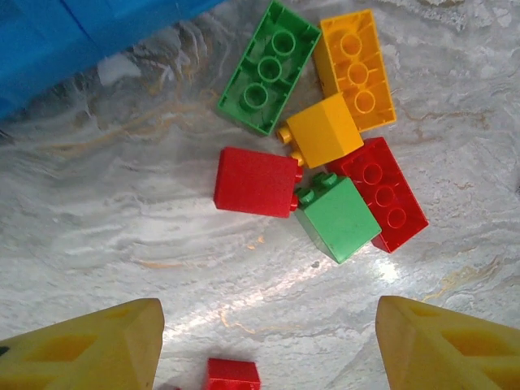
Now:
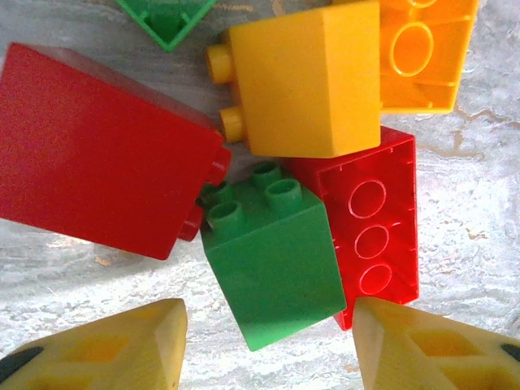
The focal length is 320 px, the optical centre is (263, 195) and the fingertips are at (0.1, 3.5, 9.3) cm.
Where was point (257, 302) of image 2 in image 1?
[333, 233]
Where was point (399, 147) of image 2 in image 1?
[377, 144]
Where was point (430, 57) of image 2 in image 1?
[375, 101]
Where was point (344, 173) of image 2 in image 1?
[355, 163]
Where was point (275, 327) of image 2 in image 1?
[347, 246]
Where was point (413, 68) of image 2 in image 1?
[369, 108]
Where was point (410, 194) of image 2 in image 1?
[395, 166]
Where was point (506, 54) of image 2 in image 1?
[425, 83]
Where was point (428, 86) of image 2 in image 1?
[382, 113]
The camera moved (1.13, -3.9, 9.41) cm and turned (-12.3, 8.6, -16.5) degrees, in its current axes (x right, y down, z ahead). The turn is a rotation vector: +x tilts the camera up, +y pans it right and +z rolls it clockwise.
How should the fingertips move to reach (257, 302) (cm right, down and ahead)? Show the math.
Match in image 1: (333, 233)
Lens distortion: small
Corrected for the turn = (333, 233) rotated by (12.3, -8.6, 16.5) degrees = (281, 176)
Shift in y = 176 - 302 = -126 px
Pixels from centre = 176 - 195 = -19 px
Depth = (focal length * move down - pixels from centre * move ahead) / shift = (320 * (-3.9) - (-19) * 9.41) / (-126) = (-1248 - (-178.79)) / (-126) = -1069.21 / (-126) = 8.5 cm
Right of the camera = (x - centre x) * depth / focal length = (257 - 263) * 8.5 / 320 = -0.2 cm
Down from the camera = (y - centre y) * depth / focal length = (302 - 195) * 8.5 / 320 = 2.8 cm
Offset = (right, down, depth) - fingertips = (-0.2, 2.8, 8.5) - (0.1, 3.5, 9.3) = (-0.3, -0.7, -0.8) cm
Would closing now pinch that exact spot? yes
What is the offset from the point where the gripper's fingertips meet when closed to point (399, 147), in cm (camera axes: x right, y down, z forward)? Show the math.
Match in image 1: (377, 144)
Lens distortion: small
Corrected for the turn = (377, 144) rotated by (12.3, -8.6, 16.5) degrees = (349, 104)
Shift in x = 349 - 399 = -50 px
Pixels from centre = 349 - 263 = 86 px
Depth = (focal length * move right - pixels from centre * move ahead) / shift = (320 * 1.13 - 86 * 9.41) / (-50) = (361.6 - 809.26) / (-50) = -447.66 / (-50) = 9.0 cm
Right of the camera = (x - centre x) * depth / focal length = (399 - 263) * 9.0 / 320 = 3.8 cm
Down from the camera = (y - centre y) * depth / focal length = (147 - 195) * 9.0 / 320 = -1.4 cm
Offset = (right, down, depth) - fingertips = (3.8, -1.4, 9.0) - (0.1, 3.5, 9.3) = (3.7, -4.9, -0.3) cm
Would closing now pinch that exact spot? no
